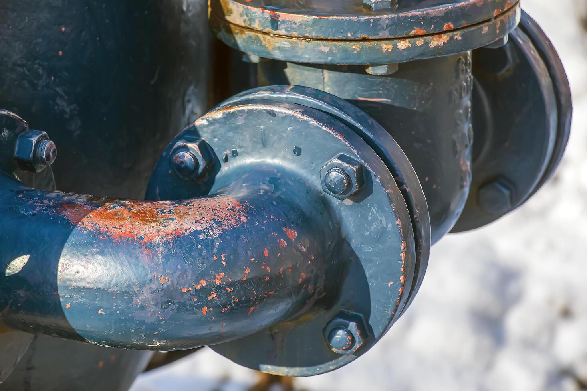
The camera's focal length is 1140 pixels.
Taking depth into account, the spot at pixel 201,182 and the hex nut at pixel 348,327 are 13.5 centimeters apart.
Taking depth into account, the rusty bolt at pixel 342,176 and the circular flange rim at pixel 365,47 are 8.8 centimeters apart.
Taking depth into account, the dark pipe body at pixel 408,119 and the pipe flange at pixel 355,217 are 9.5 centimeters apart.
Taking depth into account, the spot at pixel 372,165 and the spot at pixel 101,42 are 20.3 centimeters apart.
